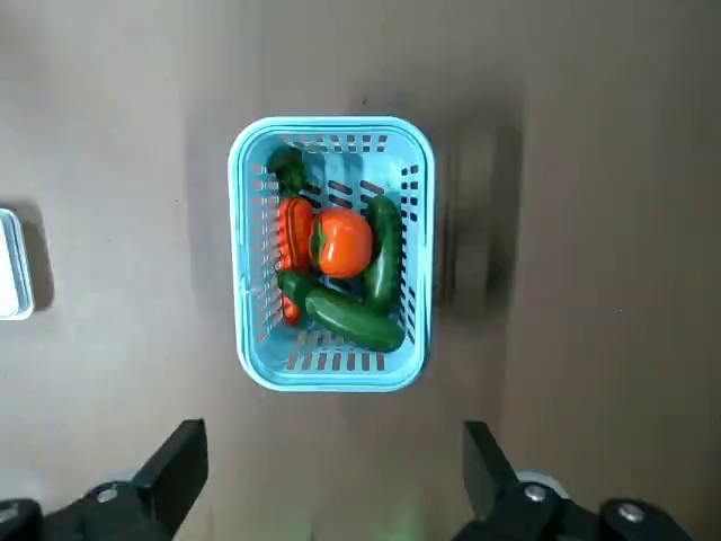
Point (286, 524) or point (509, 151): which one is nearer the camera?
Pretty sure it's point (509, 151).
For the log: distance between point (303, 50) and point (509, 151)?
Somewhere around 288 millimetres.
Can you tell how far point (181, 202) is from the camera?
Depth: 570 millimetres.
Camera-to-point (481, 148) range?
Maybe 556 millimetres.
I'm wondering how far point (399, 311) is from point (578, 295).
Just about 250 millimetres.
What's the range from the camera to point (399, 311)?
Depth: 563 millimetres.
